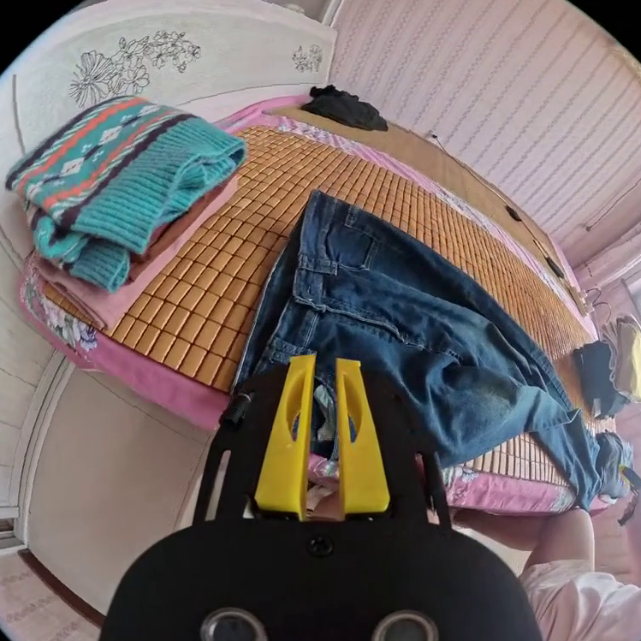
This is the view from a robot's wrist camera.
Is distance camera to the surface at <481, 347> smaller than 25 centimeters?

no

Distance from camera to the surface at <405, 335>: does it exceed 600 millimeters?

no

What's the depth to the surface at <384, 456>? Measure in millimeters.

67 millimeters

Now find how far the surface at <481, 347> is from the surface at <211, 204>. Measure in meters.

0.576 meters

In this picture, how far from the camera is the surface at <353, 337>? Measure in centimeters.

32.9 centimeters

